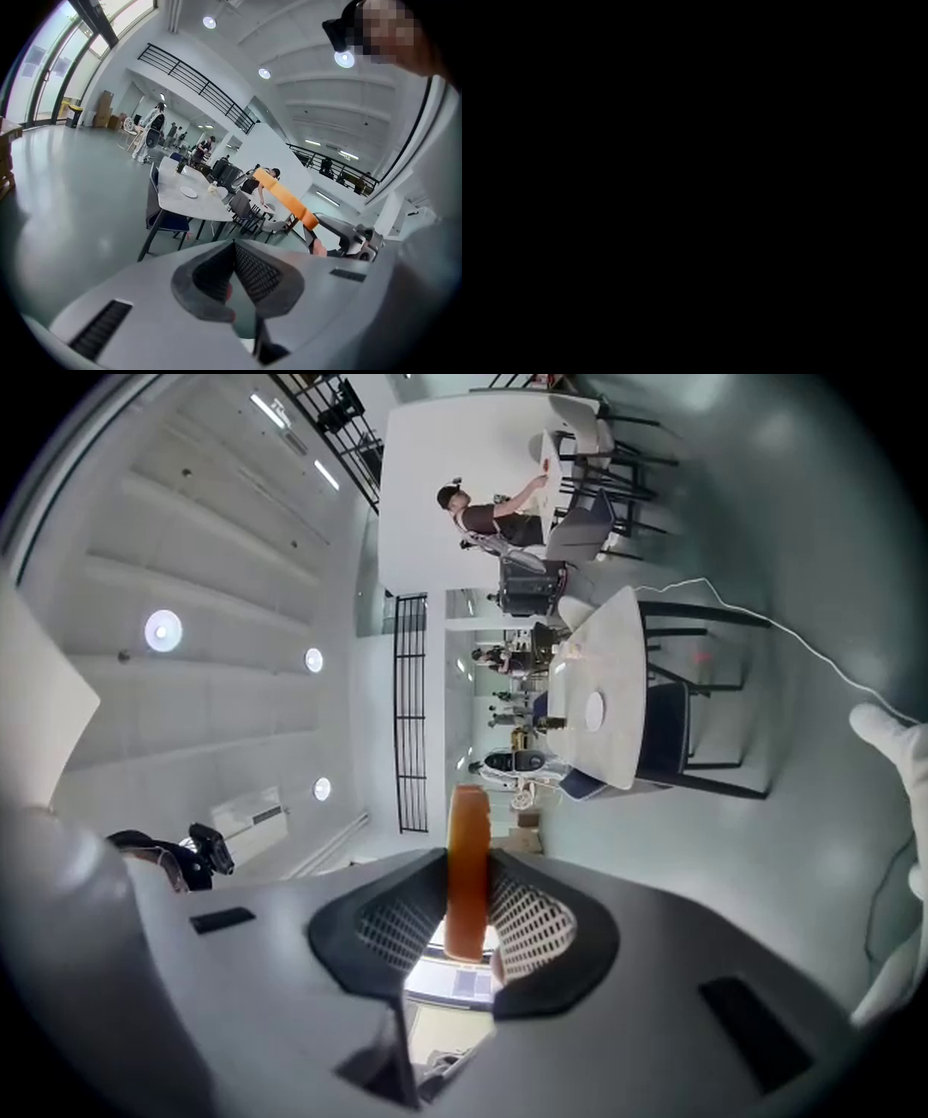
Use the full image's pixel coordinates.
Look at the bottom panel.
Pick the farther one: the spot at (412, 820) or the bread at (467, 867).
The spot at (412, 820).
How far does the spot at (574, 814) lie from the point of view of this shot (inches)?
~117.3 in.
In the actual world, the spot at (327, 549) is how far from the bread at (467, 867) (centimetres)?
~785.6 cm.
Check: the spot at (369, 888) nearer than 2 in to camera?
No.
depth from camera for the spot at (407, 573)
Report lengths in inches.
~147.7 in.
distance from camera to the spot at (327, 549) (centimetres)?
~442.1 cm.
